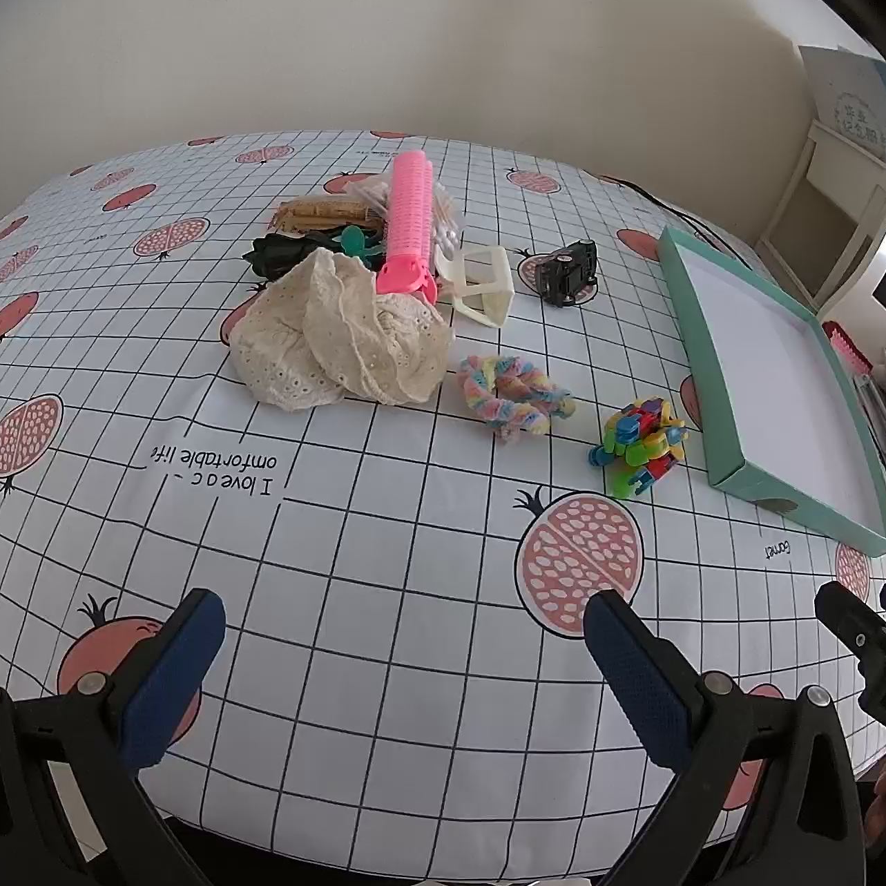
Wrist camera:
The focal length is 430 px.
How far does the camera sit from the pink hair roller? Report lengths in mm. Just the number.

206

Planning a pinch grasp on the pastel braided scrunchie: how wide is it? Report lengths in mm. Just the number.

48

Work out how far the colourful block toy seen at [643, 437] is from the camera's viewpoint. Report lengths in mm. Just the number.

169

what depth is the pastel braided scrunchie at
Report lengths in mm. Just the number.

188

